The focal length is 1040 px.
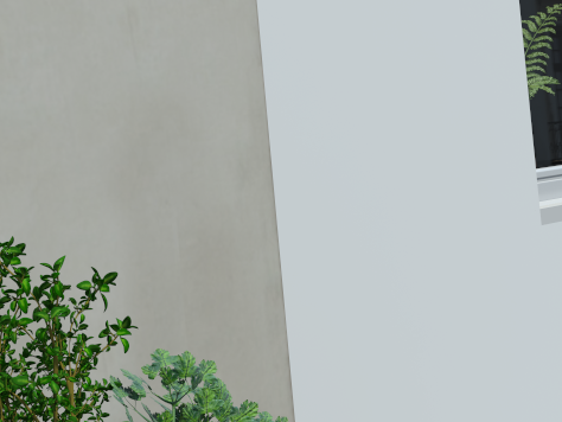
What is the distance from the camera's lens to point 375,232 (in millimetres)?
2134

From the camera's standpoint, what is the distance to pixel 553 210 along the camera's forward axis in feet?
8.22

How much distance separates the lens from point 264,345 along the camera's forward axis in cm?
184

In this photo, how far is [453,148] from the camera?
2285 millimetres

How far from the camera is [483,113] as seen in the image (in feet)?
7.71

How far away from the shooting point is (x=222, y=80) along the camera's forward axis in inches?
69.9

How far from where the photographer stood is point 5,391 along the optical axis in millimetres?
567

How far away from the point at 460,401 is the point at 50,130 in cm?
115

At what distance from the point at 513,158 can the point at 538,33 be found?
1.52ft

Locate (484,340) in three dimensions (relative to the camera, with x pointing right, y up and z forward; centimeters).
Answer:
(44, -28, 234)

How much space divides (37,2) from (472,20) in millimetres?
1120

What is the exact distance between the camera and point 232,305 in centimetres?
179

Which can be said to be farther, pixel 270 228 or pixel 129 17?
pixel 270 228

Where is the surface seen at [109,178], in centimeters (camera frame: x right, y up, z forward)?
(-27, 5, 164)

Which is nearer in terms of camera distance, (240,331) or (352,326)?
(240,331)

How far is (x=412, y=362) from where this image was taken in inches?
86.6

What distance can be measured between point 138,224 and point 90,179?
0.11 m

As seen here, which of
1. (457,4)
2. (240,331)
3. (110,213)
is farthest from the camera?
(457,4)

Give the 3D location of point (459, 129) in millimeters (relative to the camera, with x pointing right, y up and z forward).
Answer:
(391, 179, 2298)

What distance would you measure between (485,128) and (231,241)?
82 cm

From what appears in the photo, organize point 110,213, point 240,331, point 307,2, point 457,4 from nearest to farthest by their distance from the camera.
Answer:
point 110,213, point 240,331, point 307,2, point 457,4

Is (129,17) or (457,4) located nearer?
(129,17)

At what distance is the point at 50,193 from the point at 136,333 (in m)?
0.27
